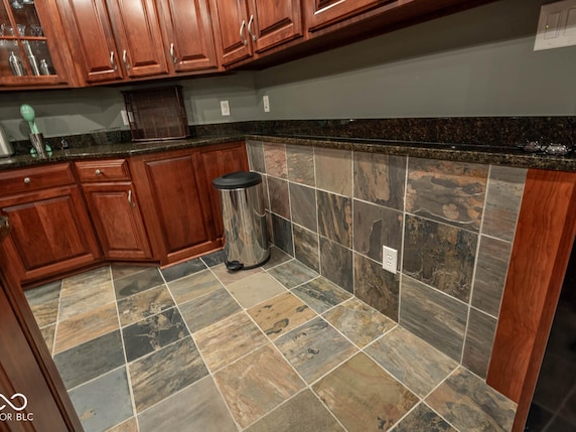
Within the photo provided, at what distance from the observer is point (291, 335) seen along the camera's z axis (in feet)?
4.66

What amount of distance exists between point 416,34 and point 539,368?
1.26 metres

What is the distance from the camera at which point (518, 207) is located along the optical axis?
903 millimetres

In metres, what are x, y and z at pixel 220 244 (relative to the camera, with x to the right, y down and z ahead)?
(-0.55, 0.23, 2.42)

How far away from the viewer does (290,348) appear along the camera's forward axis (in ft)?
4.40

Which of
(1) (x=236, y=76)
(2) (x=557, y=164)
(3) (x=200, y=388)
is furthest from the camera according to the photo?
(1) (x=236, y=76)

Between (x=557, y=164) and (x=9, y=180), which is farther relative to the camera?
(x=9, y=180)

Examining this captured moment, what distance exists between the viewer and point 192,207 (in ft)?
7.34

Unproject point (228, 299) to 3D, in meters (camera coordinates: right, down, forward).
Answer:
(-0.35, 0.49, 1.75)

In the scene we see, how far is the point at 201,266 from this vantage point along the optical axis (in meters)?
2.18

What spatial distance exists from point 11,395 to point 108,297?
150 cm

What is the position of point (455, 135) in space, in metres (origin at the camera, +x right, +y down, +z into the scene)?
(0.67, -0.32, 1.17)

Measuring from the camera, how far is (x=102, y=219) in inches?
85.0

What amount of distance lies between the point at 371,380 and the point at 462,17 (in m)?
1.41

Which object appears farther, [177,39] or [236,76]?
[236,76]

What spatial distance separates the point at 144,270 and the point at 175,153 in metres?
0.88

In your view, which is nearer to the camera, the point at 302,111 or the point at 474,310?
the point at 474,310

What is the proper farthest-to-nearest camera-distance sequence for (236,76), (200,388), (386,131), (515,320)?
(236,76) > (386,131) > (200,388) > (515,320)

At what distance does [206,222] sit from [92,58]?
1.38 meters

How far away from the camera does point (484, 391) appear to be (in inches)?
42.7

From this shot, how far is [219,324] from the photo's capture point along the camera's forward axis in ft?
5.07

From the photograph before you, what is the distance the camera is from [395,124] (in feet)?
4.64

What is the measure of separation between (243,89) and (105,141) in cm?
124
